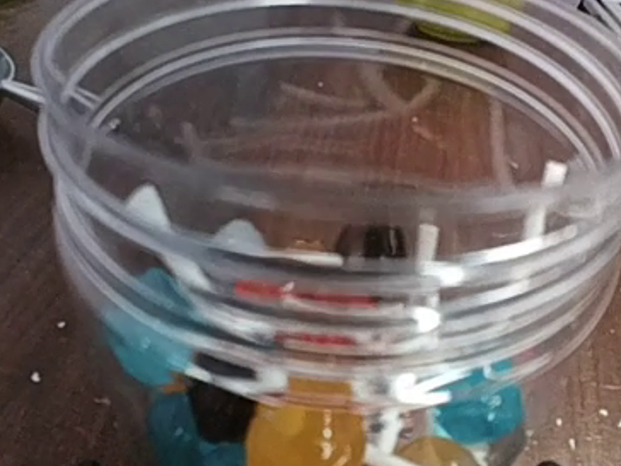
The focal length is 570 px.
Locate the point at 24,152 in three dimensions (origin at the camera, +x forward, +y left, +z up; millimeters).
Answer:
(248, 136, 37)

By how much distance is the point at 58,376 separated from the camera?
0.519ft

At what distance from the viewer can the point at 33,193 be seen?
225 millimetres

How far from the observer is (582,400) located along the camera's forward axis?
15.8 centimetres

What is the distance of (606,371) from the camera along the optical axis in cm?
16.6

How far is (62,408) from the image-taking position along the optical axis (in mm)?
150

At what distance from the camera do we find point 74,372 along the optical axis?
6.28 inches

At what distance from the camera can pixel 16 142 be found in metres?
0.26

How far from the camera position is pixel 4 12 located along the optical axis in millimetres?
414

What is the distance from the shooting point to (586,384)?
162 mm
